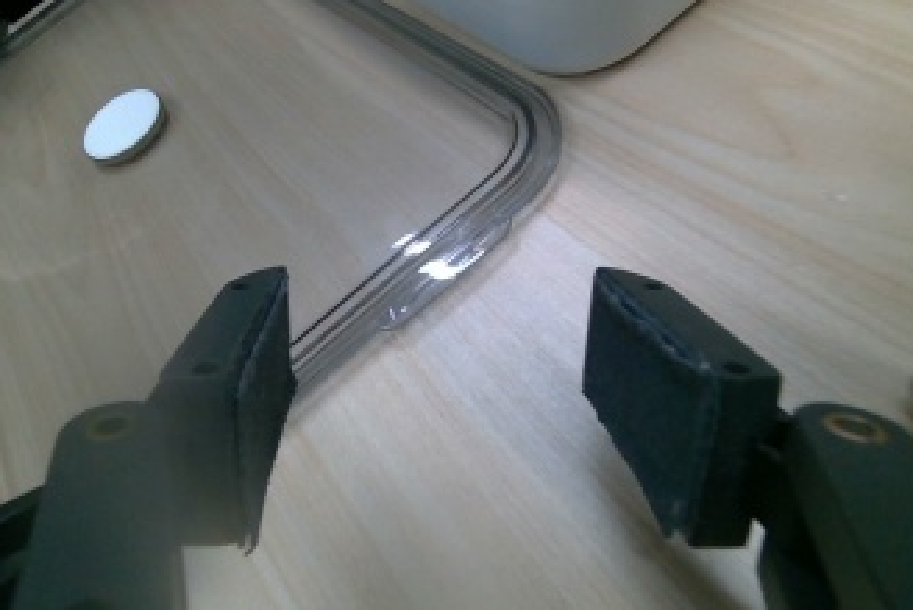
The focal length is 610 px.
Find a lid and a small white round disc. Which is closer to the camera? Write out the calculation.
Lid: at (343, 157), depth ~ 19.0 cm
Small white round disc: at (126, 123), depth ~ 23.5 cm
Comparison: 19.0 < 23.5
Closer: lid
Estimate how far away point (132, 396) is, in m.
0.17
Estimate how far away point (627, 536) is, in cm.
11.3
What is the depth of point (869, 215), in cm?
12.6
